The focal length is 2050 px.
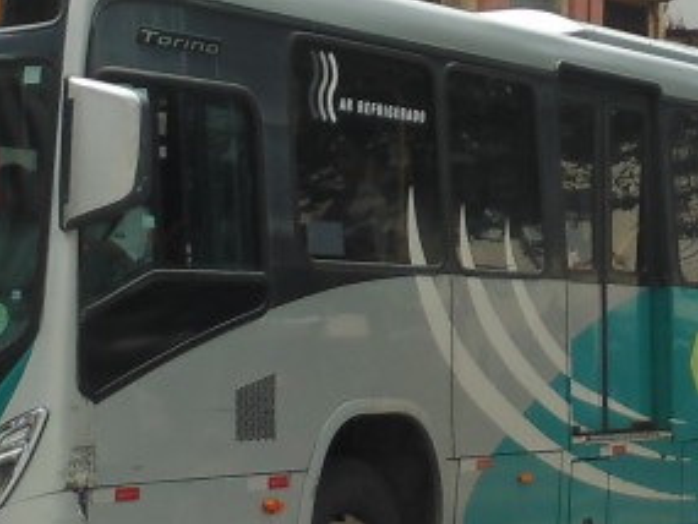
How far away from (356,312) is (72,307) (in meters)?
1.95

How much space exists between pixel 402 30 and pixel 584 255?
6.77 feet

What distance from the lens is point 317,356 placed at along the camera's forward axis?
915cm

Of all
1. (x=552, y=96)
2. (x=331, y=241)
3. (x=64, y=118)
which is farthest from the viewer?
(x=552, y=96)

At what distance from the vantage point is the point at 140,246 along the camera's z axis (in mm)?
8196

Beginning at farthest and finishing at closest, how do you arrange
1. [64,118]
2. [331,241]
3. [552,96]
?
1. [552,96]
2. [331,241]
3. [64,118]

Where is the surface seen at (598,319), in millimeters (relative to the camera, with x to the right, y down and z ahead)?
(1392, 321, 11475)

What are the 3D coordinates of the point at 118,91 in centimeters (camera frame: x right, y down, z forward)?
(-86, -64, 768)

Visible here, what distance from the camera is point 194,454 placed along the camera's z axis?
8399 mm

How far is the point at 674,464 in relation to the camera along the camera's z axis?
12052 mm

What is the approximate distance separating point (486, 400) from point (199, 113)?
8.47ft

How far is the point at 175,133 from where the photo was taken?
844 centimetres

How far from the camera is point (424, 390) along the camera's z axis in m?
9.89

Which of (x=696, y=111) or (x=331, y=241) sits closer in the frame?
(x=331, y=241)

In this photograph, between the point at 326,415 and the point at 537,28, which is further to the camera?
the point at 537,28

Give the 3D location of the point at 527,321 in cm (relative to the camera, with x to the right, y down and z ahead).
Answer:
(94, 31, 1079)

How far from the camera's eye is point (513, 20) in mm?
11443

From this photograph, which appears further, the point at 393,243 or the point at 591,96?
the point at 591,96

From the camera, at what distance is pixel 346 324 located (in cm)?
937

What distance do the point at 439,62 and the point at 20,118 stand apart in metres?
2.90

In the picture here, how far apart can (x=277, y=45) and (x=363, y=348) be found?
1.46 meters

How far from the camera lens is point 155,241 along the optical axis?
27.2ft

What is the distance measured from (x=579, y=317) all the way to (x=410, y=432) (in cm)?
177
